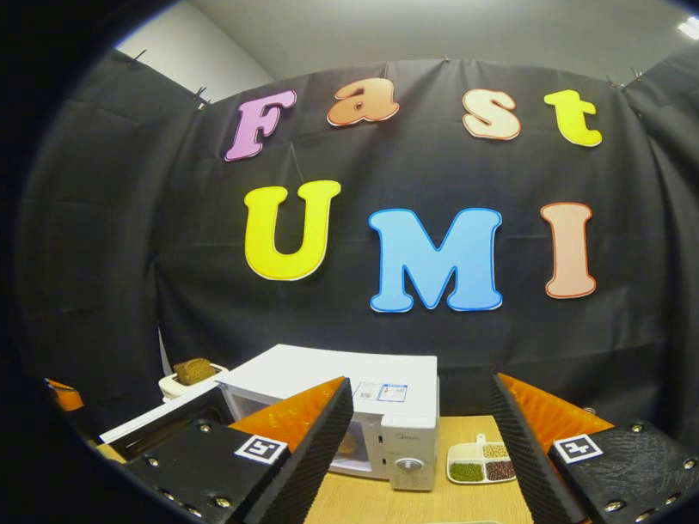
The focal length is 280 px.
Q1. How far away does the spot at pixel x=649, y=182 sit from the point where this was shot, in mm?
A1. About 413 millimeters

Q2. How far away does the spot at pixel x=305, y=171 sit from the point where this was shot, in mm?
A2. About 761 millimeters

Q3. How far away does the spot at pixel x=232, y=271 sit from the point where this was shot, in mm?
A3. About 810 millimeters

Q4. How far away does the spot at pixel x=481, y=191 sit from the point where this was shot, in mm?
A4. About 611 millimeters

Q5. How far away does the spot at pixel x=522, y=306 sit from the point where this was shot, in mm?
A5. About 571 millimeters

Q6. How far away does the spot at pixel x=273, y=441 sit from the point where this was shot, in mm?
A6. About 76 millimeters

